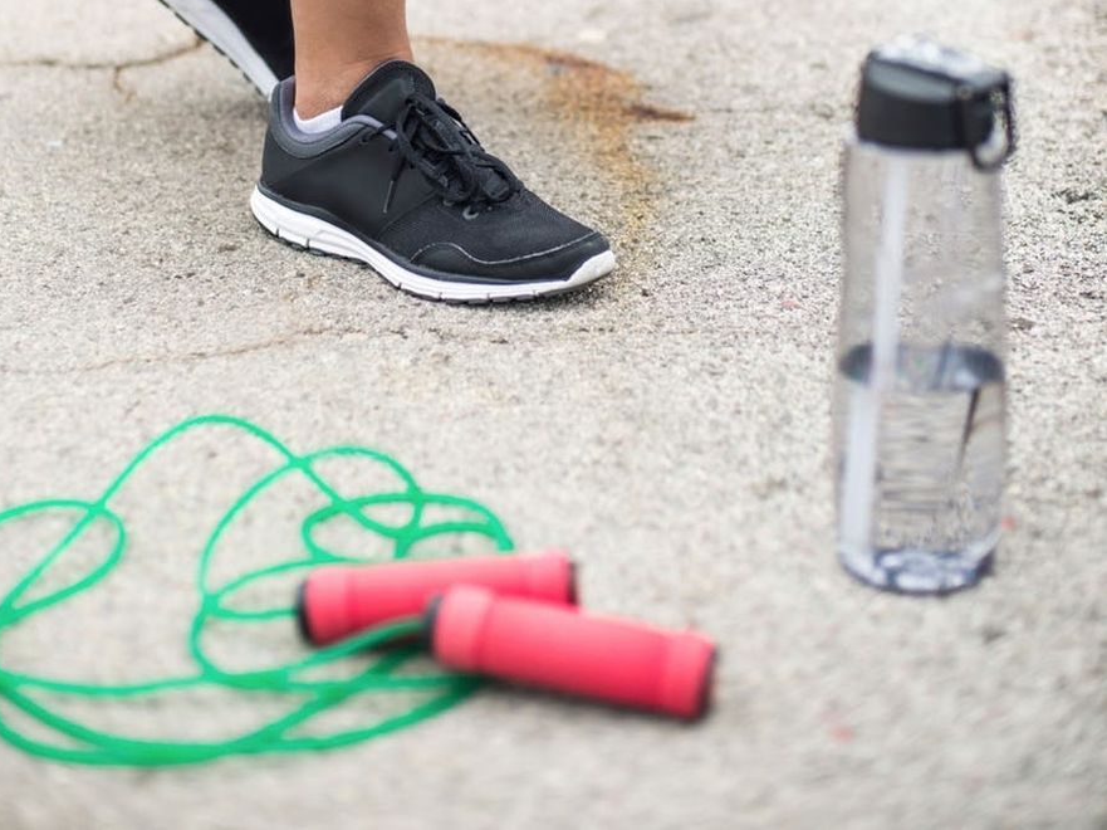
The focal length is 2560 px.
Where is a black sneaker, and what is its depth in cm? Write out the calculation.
Location: (417, 199)
Endpoints: (267, 133), (601, 277)
Size in the image = √((601 - 267)² + (277 - 133)²) = 364 px
Actual size ≈ 21.1 cm
Depth = focal length · actual size / size in the image = 2560 · 21.1 / 364 = 148.4 cm
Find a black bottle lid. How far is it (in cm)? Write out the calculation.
Location: (936, 101)
Endpoints: (861, 78), (1014, 127)
Size in the image = √((1014 - 861)² + (127 - 78)²) = 161 px
Actual size ≈ 7.0 cm
Depth = focal length · actual size / size in the image = 2560 · 7.0 / 161 = 111.3 cm
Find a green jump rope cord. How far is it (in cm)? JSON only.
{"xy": [210, 611], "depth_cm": 119.5}
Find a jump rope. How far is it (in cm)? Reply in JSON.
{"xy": [332, 616], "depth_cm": 115.8}
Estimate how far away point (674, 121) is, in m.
1.75
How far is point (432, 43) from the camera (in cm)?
191.6
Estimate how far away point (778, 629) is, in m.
1.18
